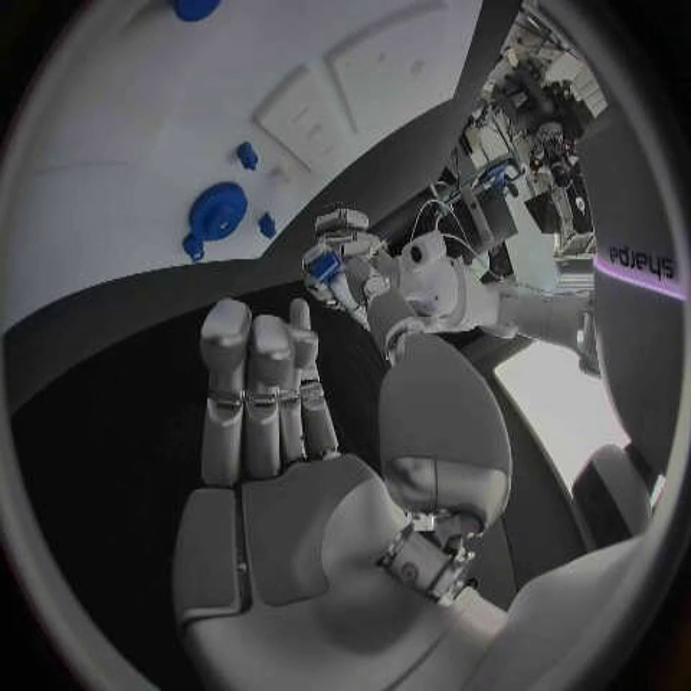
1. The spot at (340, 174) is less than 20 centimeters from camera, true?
Nope
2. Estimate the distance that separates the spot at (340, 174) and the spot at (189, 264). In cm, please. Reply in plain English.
Roughly 24.4 centimeters.
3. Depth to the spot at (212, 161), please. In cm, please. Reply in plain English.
Close to 10.8 centimeters.
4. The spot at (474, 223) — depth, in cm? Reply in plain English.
I'd say 107.0 centimeters.
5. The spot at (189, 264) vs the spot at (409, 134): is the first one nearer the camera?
Yep
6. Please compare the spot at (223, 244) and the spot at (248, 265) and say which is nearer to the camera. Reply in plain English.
The spot at (223, 244) is nearer the lens.
